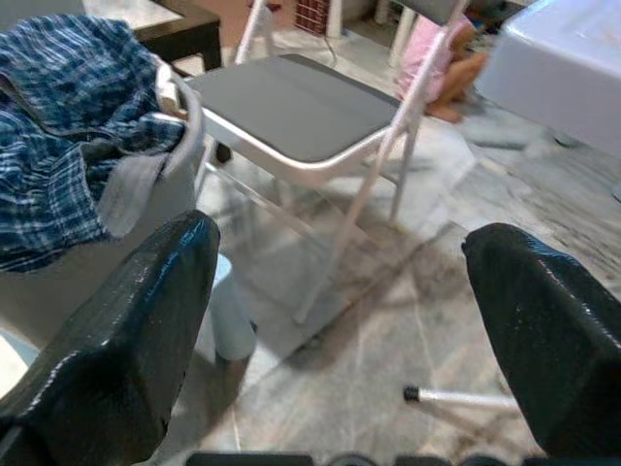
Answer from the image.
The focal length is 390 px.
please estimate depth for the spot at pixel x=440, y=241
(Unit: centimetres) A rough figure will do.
Estimated at 112 cm.
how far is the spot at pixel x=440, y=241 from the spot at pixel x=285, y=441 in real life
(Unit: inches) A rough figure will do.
About 26 in, straight-line.
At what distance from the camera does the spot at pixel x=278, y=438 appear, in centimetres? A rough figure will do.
Somewhere near 75 cm.
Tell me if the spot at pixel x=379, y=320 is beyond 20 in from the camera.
Yes
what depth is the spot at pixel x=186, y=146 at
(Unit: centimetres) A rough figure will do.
39 cm from the camera.
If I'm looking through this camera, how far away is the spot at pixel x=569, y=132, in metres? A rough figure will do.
Around 0.25 m.
